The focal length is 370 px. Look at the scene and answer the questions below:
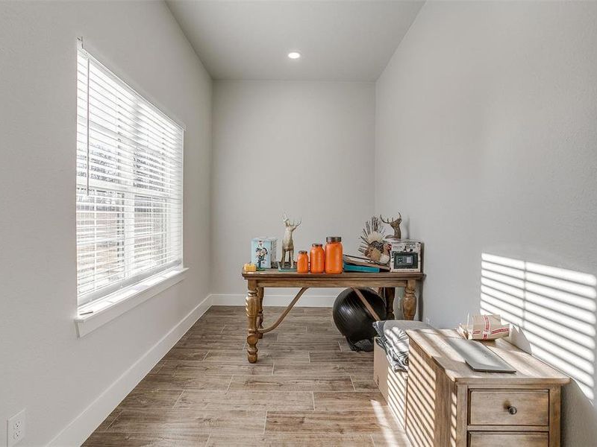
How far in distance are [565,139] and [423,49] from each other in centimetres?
184

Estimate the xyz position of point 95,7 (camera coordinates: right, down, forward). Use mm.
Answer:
(-1052, -1125, 1886)

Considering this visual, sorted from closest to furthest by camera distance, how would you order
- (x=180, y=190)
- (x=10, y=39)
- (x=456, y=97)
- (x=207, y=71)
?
(x=10, y=39)
(x=456, y=97)
(x=180, y=190)
(x=207, y=71)

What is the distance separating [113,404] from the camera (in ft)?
6.85

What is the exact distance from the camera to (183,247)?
3.52 m

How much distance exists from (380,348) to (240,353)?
1.19 meters

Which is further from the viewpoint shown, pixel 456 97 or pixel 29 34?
pixel 456 97

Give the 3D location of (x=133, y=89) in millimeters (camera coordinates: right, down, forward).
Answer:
(-1061, -859, 2335)

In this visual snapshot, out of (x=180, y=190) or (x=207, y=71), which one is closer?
(x=180, y=190)

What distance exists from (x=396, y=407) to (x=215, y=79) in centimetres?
398

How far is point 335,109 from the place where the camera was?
450cm

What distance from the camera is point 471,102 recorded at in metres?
2.09

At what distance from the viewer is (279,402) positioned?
7.25 feet

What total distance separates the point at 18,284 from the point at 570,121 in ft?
6.99

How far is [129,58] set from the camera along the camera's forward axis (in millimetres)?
2269

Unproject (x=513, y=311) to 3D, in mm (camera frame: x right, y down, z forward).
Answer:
(964, 393, 1663)

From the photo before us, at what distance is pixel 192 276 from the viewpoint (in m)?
3.75

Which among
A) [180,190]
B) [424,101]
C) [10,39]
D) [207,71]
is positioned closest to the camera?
[10,39]

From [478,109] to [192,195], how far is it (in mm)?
2749

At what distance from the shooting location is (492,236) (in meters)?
1.84

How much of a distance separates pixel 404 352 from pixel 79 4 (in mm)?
2405

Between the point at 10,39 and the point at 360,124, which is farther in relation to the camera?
the point at 360,124

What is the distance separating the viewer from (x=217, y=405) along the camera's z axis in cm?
217
